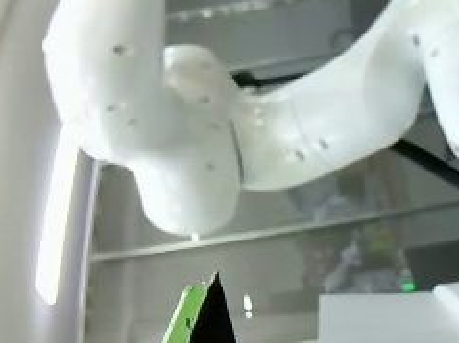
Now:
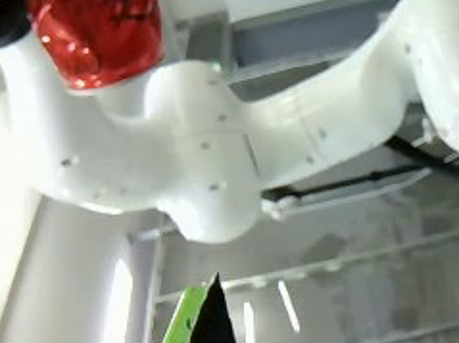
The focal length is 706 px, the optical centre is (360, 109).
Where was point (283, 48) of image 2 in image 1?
out of view
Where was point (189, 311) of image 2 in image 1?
on the gripper
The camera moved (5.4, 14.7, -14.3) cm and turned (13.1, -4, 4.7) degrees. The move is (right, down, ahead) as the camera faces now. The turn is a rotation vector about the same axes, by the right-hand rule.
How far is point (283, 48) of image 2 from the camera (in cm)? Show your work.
In image 1: out of view, so can't triangulate
Depth by eye ≈ 554.7 cm
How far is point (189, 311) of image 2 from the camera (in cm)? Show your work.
In image 1: it moves with the camera, so can't triangulate
Depth by eye ≈ 12.7 cm
